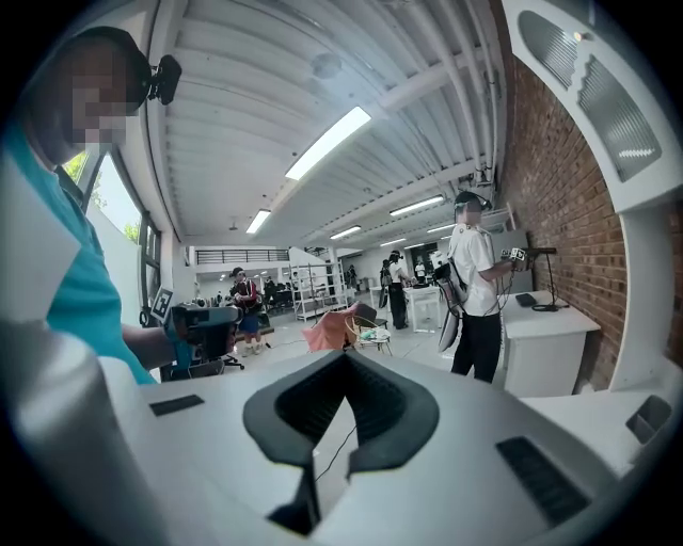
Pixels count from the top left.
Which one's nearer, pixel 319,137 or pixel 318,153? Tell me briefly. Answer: Pixel 319,137 is nearer the lens.
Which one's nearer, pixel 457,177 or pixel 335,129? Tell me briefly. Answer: Pixel 335,129 is nearer the lens.
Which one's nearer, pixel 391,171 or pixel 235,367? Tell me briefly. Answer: Pixel 235,367 is nearer the lens.
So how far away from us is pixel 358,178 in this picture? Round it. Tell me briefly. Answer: I'd say 2.6 meters.
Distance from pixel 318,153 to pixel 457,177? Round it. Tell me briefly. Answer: I get 2.5 meters.
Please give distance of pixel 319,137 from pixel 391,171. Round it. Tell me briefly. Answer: Just about 1.7 meters.
